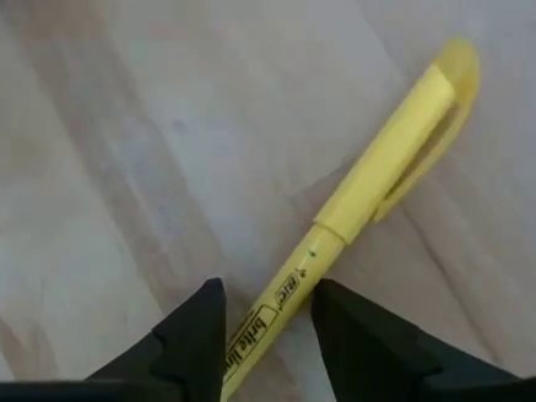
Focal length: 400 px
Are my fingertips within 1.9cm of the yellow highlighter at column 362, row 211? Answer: no
